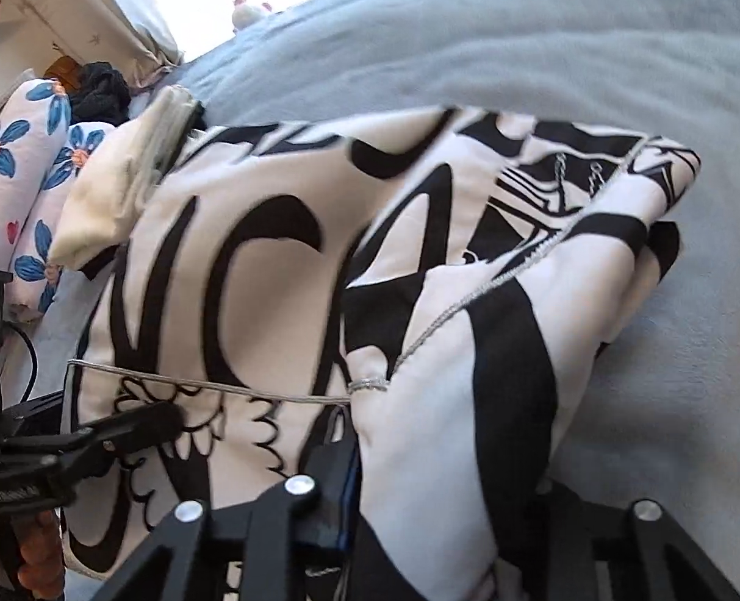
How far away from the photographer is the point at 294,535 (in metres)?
0.066

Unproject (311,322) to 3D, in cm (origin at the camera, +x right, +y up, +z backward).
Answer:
(-2.6, -1.0, -16.6)

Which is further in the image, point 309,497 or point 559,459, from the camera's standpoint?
point 559,459

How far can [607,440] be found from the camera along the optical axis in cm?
12.4

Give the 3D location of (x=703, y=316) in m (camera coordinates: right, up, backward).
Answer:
(0.154, -0.006, -0.124)

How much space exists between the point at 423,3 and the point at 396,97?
272 mm

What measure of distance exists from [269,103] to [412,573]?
0.525 metres

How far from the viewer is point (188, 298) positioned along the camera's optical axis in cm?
16.9

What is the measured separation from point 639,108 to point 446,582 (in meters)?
0.299

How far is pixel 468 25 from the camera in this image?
34.0 cm

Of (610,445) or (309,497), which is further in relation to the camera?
(610,445)

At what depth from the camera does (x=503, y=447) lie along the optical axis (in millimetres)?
66

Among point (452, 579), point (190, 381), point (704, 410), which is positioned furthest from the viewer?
point (190, 381)

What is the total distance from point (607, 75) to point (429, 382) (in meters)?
0.306

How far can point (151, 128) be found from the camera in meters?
0.461

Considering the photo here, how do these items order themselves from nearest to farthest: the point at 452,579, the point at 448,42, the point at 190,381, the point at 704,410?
the point at 452,579, the point at 704,410, the point at 190,381, the point at 448,42

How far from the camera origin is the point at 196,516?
0.220 feet

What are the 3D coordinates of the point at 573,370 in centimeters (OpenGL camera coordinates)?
(4.3, -1.5, -7.0)

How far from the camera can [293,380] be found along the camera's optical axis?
0.524 ft

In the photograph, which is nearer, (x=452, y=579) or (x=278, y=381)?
(x=452, y=579)

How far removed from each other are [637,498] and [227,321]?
197 mm

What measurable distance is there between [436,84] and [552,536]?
0.350m

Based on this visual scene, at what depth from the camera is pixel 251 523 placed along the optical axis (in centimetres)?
6.6
